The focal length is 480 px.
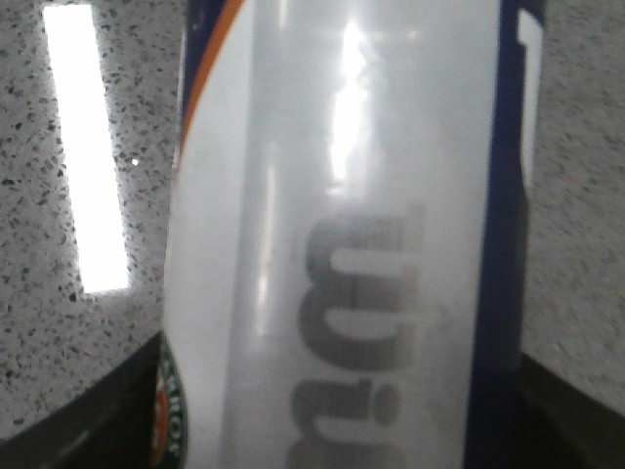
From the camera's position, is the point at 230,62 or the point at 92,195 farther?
the point at 92,195

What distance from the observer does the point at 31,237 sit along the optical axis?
17.4 centimetres

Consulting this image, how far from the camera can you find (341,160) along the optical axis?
62 mm

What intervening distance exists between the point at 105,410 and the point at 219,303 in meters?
0.024

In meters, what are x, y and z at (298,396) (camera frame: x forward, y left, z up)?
(0.061, 0.001, -0.022)

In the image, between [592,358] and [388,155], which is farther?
[592,358]

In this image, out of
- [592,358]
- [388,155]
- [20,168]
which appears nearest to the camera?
[388,155]

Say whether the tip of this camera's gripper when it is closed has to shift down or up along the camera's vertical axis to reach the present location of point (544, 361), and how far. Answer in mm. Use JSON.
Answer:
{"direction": "down", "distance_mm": 29}

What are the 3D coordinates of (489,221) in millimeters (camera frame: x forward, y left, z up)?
(65, -24, 0)

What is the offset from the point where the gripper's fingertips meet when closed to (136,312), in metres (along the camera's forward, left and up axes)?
(0.064, 0.068, -0.001)

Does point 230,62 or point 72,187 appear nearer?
point 230,62

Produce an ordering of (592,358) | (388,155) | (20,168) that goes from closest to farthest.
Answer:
(388,155) → (20,168) → (592,358)

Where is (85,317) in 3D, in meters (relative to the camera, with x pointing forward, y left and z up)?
(0.177, 0.082, -0.034)

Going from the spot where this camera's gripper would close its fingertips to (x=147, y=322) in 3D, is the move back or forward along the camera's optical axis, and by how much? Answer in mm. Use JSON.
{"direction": "forward", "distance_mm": 65}

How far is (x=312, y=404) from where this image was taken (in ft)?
0.199

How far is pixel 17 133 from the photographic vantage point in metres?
0.173

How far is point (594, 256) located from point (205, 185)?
21.1 cm

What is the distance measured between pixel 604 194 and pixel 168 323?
217 millimetres

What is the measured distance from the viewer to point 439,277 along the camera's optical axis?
63mm

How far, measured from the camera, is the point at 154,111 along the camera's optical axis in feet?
0.597

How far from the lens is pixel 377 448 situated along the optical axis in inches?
2.38

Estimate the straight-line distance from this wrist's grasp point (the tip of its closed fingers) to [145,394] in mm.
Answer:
48

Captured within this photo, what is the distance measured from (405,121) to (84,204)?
14.9 cm

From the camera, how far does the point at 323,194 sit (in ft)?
0.204

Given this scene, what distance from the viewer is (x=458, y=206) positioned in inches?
2.50

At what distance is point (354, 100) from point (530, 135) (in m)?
0.026
